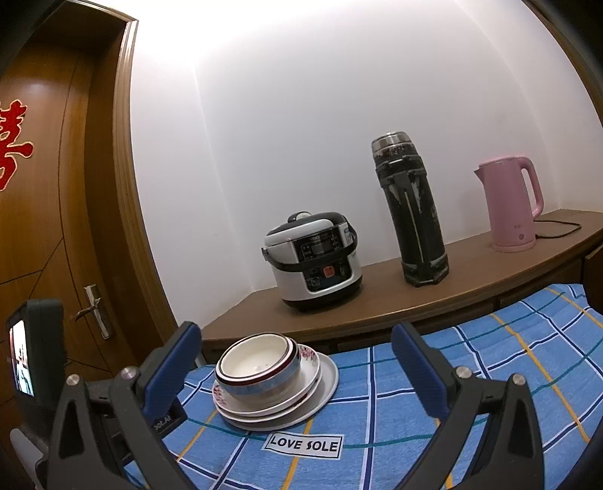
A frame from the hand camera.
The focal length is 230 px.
distance the tall black flask at column 411, row 211 to the brown sideboard at column 471, row 271:
20.1 cm
proximity winner the tall black flask at column 411, row 211 vs the rice cooker at column 315, row 260:
The tall black flask
point column 447, row 259 depth:
43.7 cm
closest between the brown sideboard at column 471, row 271 and point column 227, row 179:
The brown sideboard at column 471, row 271
closer to viewer point column 242, row 342 vs point column 290, row 116:
Point column 242, row 342
point column 227, row 259 minus point column 298, row 449 depth:
59.9 cm
point column 385, row 213 depth estimate:
71.5 cm
